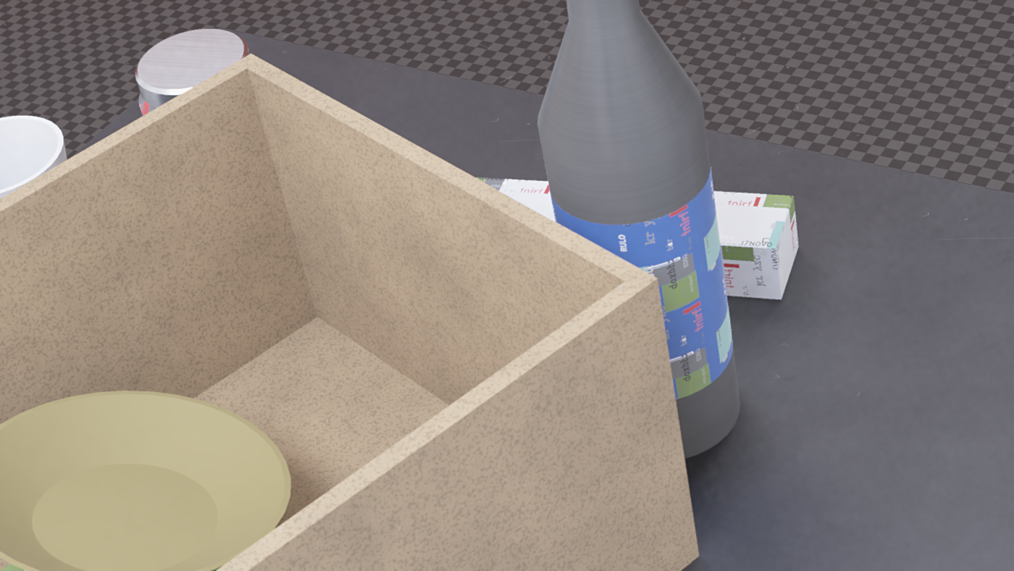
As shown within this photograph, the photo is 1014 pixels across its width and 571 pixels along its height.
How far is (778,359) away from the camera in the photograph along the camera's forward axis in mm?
1097

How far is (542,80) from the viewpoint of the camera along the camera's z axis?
8.291ft

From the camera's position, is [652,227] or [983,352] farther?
[983,352]

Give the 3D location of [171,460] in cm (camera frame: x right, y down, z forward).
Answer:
(-16.4, 8.6, 103.4)

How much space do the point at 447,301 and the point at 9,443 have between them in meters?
0.222

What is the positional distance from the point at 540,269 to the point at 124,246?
243 mm

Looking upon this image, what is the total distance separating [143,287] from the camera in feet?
3.577

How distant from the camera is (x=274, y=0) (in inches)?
109.41

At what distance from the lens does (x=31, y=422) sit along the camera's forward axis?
40.35 inches

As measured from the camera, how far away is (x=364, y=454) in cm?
108.7

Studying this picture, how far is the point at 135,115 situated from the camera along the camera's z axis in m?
1.382

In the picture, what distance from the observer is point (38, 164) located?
4.107 feet

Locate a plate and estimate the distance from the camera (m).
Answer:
[135, 484], 1.019 m

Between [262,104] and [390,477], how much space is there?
0.317 metres

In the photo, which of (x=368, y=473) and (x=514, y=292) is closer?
(x=368, y=473)

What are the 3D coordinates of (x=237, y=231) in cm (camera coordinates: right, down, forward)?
(-14.2, -2.9, 111.8)

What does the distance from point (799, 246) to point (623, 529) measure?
0.906 feet

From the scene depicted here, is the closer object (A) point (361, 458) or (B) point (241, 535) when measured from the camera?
(B) point (241, 535)
